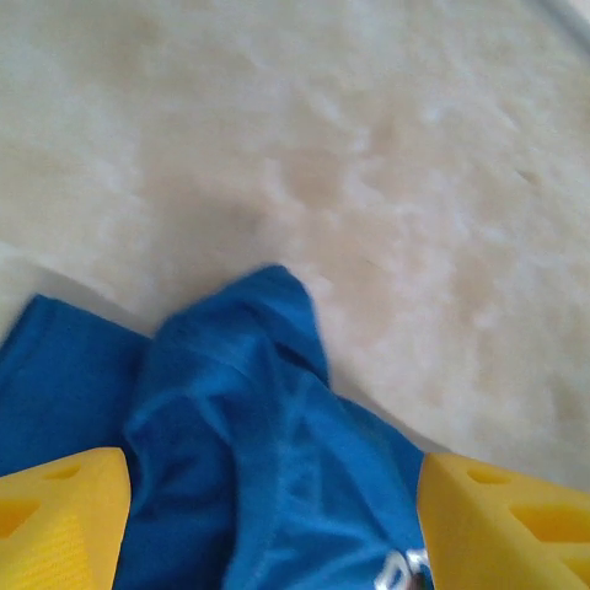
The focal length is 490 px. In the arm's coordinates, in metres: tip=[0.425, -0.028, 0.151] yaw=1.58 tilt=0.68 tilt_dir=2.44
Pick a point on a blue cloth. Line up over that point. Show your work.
Blue cloth: at (273, 484)
Spot straight below the gripper: (155, 401)
Gap right in the picture ≈ 0.049 m
Gap up in the picture ≈ -0.036 m
Picture right, in the arm's axes = (cos(yaw), sin(yaw)) = (cos(1.58), sin(1.58)) = (-0.009, 1.000)
Picture up, in the arm's axes = (-sin(yaw), cos(yaw)) = (-1.000, -0.009)
Move = gap right · picture right + gap up · picture up = 0.049 · (-0.009, 1.000) + (-0.036) · (-1.000, -0.009) = (0.036, 0.049) m
New position = tip + move = (0.425, -0.028) + (0.036, 0.049) = (0.461, 0.021) m
Distance to move = √(0.036² + 0.049²) = 0.061 m
Lined up already (within 0.02 m)? 0.061 ≥ 0.02, so no
